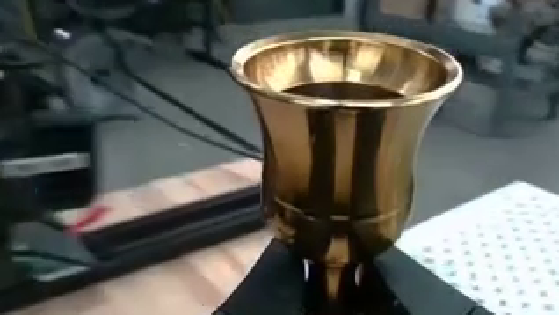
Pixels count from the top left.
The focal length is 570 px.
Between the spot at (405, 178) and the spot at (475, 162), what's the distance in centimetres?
289
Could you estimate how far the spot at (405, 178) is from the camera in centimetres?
9
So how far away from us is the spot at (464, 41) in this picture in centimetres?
331
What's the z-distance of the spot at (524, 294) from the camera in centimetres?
29
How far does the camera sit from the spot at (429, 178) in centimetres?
266
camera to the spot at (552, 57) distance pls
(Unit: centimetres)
342
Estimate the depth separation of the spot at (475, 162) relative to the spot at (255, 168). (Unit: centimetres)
203
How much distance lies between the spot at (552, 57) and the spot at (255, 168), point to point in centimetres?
318
